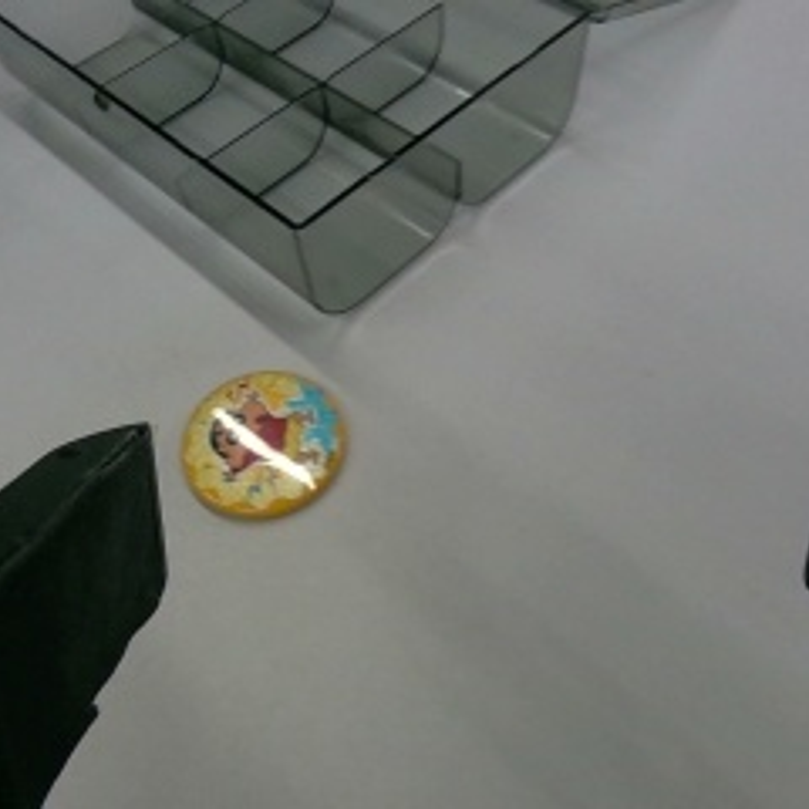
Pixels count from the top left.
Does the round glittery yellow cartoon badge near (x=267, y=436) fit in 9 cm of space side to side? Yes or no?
Yes.
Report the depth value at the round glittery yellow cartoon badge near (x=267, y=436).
19.5 cm.
